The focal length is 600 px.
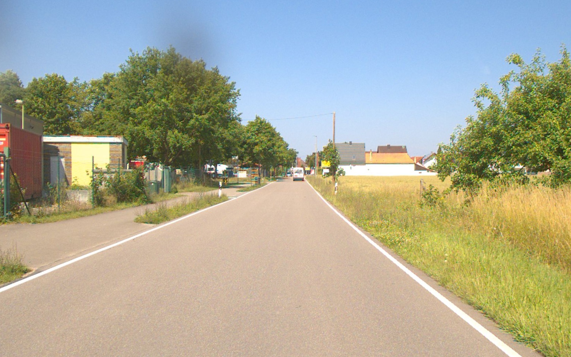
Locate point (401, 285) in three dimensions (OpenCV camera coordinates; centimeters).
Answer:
(166, 146, 852)

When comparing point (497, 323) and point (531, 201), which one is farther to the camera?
point (531, 201)

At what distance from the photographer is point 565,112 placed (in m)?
17.0

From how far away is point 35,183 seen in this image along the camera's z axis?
81.6 feet

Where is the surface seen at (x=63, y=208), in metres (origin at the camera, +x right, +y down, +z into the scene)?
(-7.92, 1.03, 21.57)

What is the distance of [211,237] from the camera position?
14743mm

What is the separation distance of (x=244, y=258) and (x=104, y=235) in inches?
214

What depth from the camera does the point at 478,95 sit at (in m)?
20.2

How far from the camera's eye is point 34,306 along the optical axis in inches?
278

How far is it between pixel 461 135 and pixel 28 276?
46.1ft

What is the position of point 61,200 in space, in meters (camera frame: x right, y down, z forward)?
(-9.02, 0.86, 24.34)

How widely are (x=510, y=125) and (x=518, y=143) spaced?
0.98 m

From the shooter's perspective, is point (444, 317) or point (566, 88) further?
point (566, 88)

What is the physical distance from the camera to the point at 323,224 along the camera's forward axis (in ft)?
61.9

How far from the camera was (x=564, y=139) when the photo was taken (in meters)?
15.8

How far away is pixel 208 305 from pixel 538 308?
146 inches

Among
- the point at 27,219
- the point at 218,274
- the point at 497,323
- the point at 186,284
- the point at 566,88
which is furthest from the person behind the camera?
the point at 27,219

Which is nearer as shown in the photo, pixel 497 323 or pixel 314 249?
pixel 497 323

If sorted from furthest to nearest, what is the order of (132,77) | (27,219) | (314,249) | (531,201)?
(132,77), (27,219), (314,249), (531,201)

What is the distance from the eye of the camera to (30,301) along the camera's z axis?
24.0 feet

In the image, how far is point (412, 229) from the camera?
48.5 feet

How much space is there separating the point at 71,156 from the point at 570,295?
41.7 m

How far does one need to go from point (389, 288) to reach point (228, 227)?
9688 mm
